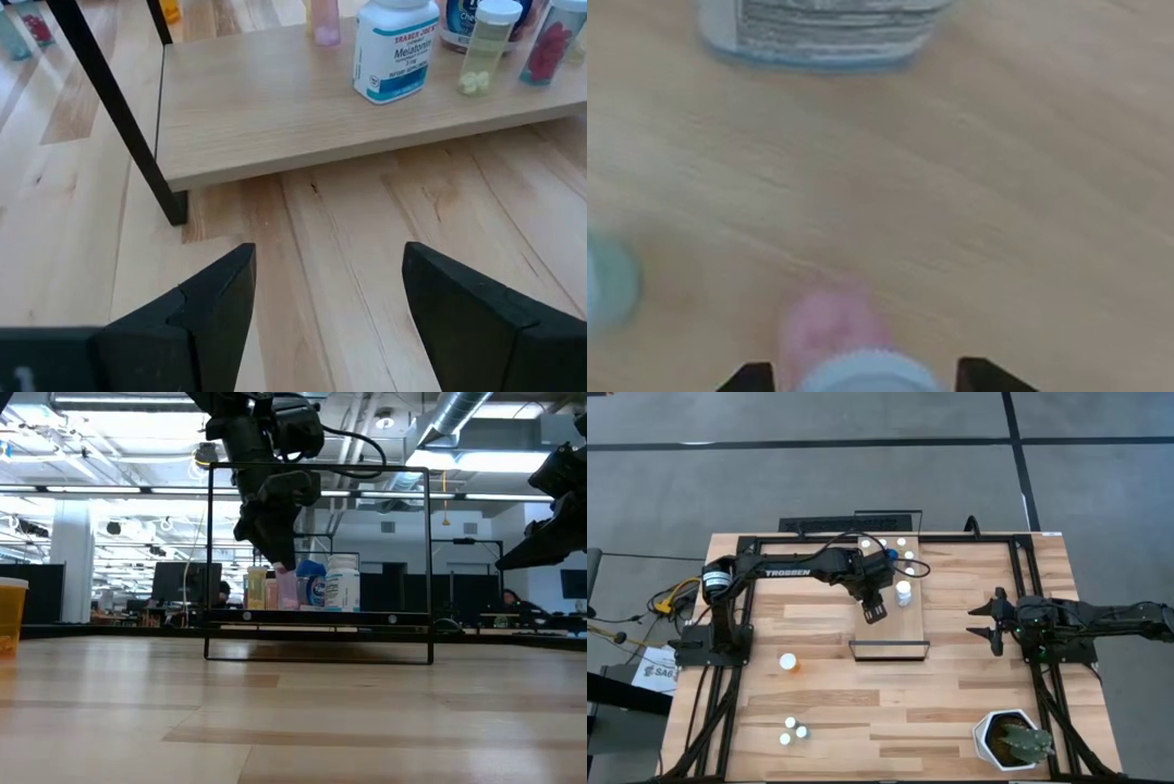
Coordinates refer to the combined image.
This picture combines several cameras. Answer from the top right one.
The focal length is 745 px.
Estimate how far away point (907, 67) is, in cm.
16.6
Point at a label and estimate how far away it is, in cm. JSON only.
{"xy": [842, 19], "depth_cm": 12.8}
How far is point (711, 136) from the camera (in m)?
0.164
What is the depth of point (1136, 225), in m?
0.169
